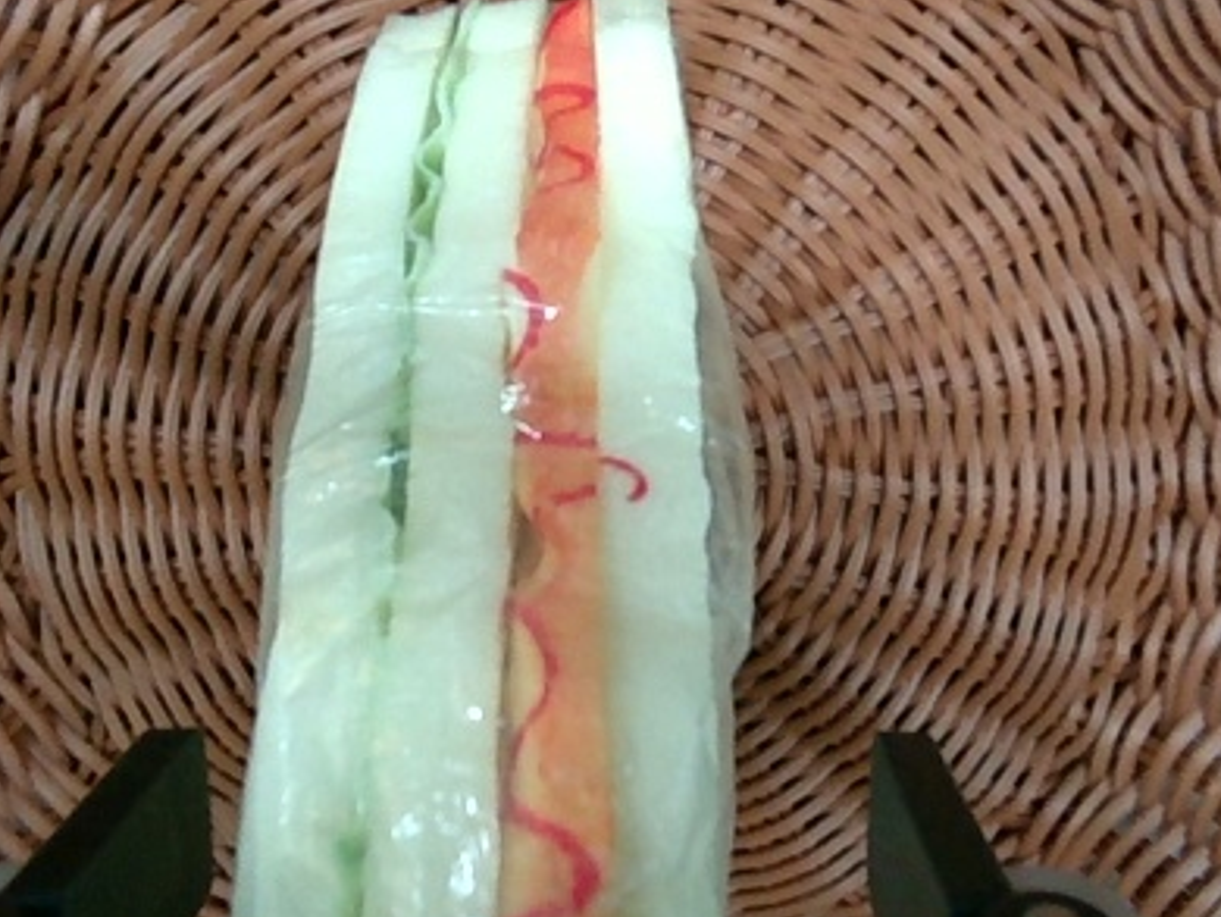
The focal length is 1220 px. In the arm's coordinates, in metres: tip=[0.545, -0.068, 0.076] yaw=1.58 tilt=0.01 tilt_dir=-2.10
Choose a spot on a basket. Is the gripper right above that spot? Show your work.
Basket: pixel (1134, 230)
Going straight down, the gripper lands at: (547, 761)
Offset right in the picture ≈ 0.100 m
Offset up in the picture ≈ 0.067 m
Picture right, in the arm's axes = (cos(yaw), sin(yaw)) = (cos(1.58), sin(1.58)) = (-0.009, 1.000)
Picture up, in the arm's axes = (-sin(yaw), cos(yaw)) = (-1.000, -0.009)
Move = offset right · picture right + offset up · picture up = 0.100 · (-0.009, 1.000) + 0.067 · (-1.000, -0.009) = (-0.068, 0.099) m
New position = tip + move = (0.545, -0.068) + (-0.068, 0.099) = (0.477, 0.031) m
Length of the move = √((-0.068)² + 0.099²) = 0.120 m
Lined up (within 0.02 m)? 0.120 ≥ 0.02, so no
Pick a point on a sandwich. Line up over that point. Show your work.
Sandwich: pixel (505, 543)
Going straight down, the gripper lands at: (547, 761)
Offset right in the picture ≈ -0.002 m
Offset up in the picture ≈ 0.038 m
Picture right, in the arm's axes = (cos(yaw), sin(yaw)) = (cos(1.58), sin(1.58)) = (-0.009, 1.000)
Picture up, in the arm's axes = (-sin(yaw), cos(yaw)) = (-1.000, -0.009)
Move = offset right · picture right + offset up · picture up = -0.002 · (-0.009, 1.000) + 0.038 · (-1.000, -0.009) = (-0.038, -0.002) m
New position = tip + move = (0.545, -0.068) + (-0.038, -0.002) = (0.507, -0.070) m
Length of the move = √((-0.038)² + (-0.002)²) = 0.038 m
Lined up to begin with (within 0.02 m)? 0.038 ≥ 0.02, so no
